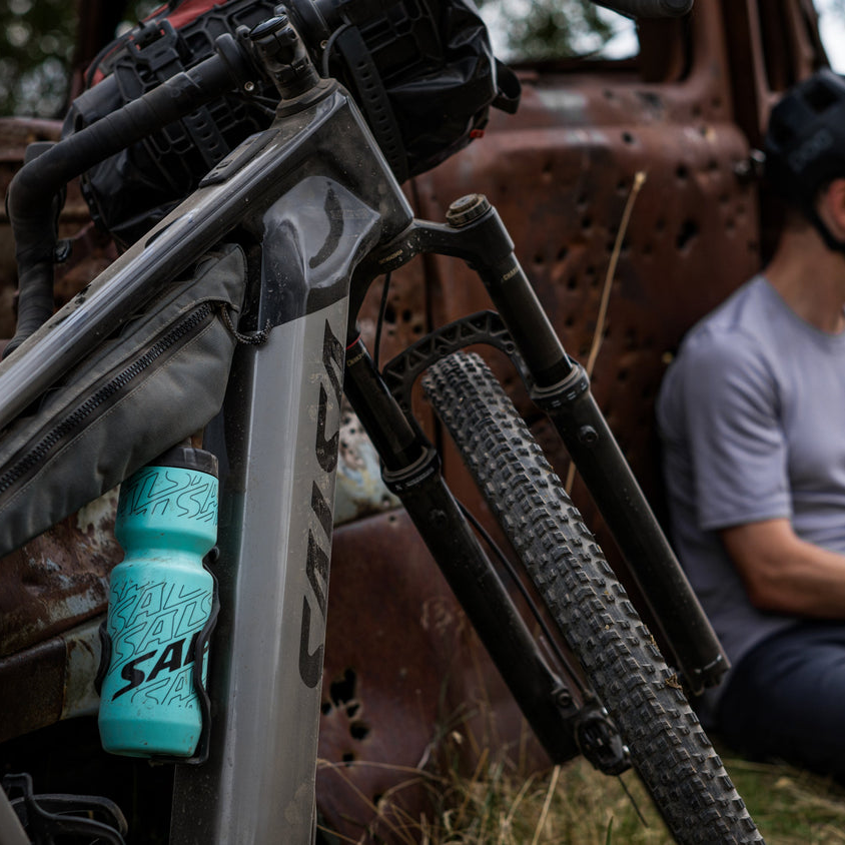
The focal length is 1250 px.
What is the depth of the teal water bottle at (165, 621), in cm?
110.8
